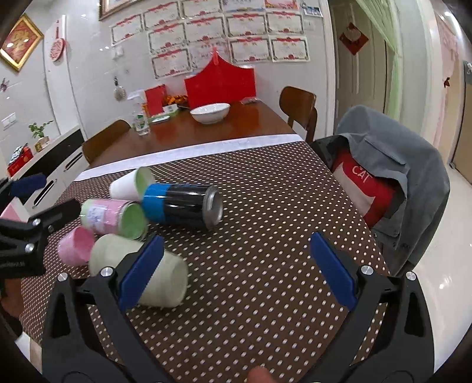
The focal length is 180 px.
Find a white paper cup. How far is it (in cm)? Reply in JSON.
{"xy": [131, 183], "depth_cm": 29.4}
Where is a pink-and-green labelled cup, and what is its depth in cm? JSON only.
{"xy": [113, 216], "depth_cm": 22.4}
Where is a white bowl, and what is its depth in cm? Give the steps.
Pixel: (210, 112)
Endpoints: (193, 117), (229, 110)
Size in pixels = √((229 − 193)² + (117 − 110)²) = 37 px
Real size ≈ 14.8 cm
Depth = focal length × real size ÷ size in pixels = 180 × 14.8 ÷ 37 = 72.0 cm
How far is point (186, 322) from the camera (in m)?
0.155
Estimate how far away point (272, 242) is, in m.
0.235
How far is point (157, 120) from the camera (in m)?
0.907
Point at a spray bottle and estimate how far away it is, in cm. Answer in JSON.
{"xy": [140, 116], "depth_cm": 72.4}
